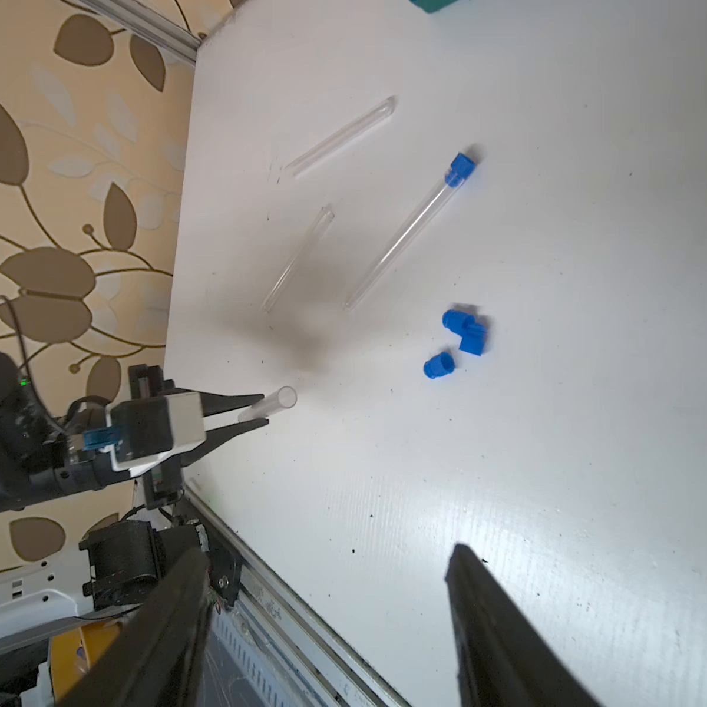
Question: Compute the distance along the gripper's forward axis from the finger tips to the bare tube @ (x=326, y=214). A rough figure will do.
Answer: 37 centimetres in the pointing direction.

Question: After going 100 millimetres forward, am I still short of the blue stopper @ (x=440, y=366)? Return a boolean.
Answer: true

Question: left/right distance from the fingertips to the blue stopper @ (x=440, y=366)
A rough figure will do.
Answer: Approximately 9 centimetres to the right.

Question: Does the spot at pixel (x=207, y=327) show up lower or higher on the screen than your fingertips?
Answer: In the photo, the spot at pixel (x=207, y=327) appears higher than the fingertips.

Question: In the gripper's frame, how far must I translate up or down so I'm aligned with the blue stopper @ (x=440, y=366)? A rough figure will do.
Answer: You'd move 6 centimetres down.

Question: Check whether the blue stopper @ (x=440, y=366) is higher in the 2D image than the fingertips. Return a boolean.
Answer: True.

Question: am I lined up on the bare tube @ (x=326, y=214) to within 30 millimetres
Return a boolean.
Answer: true

